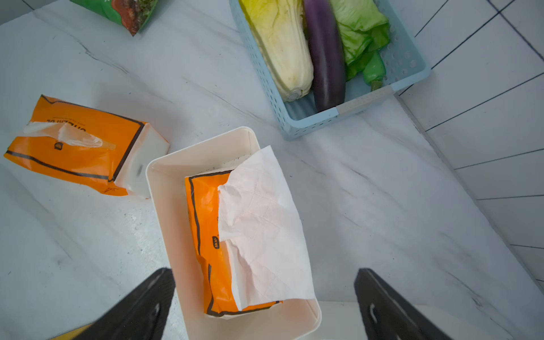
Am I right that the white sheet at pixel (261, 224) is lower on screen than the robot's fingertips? No.
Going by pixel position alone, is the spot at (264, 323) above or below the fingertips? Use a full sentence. The spot at (264, 323) appears below the fingertips in the photo.
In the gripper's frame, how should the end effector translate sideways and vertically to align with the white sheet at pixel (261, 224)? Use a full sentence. In the gripper's frame, pointing the fingers straight at the white sheet at pixel (261, 224) calls for a shift of 0.5 cm left and 4.7 cm down.
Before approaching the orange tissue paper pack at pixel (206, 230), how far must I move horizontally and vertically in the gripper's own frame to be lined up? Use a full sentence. To center the orange tissue paper pack at pixel (206, 230) on the tool axis, the gripper moves 6.7 cm left and 6.4 cm down.
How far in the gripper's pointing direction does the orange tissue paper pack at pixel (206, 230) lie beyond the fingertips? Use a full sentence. The gripper's remaining advance to be level with the orange tissue paper pack at pixel (206, 230) is 10.0 cm.
